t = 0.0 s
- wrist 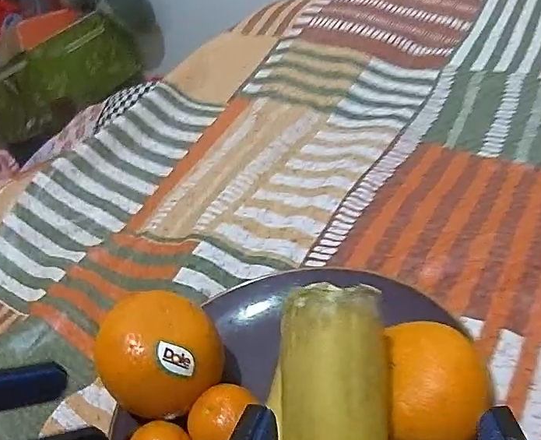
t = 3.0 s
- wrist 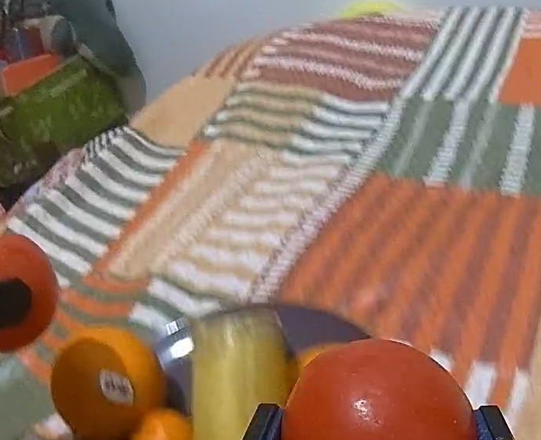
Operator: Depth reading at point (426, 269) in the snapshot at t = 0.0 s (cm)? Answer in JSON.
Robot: {"estimate_cm": 27.7}
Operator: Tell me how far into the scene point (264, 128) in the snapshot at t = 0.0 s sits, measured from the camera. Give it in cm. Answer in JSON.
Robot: {"estimate_cm": 46.0}
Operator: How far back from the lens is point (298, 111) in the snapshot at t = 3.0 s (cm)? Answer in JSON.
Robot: {"estimate_cm": 51.8}
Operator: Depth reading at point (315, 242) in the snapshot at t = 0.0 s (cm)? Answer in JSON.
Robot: {"estimate_cm": 32.6}
